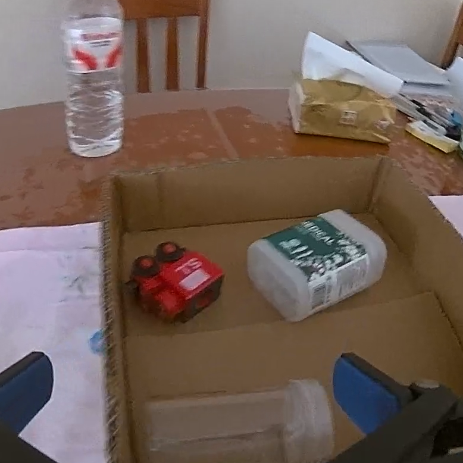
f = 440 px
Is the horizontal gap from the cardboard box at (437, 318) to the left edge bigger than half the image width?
Yes
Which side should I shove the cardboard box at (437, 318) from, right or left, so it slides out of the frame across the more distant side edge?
Right
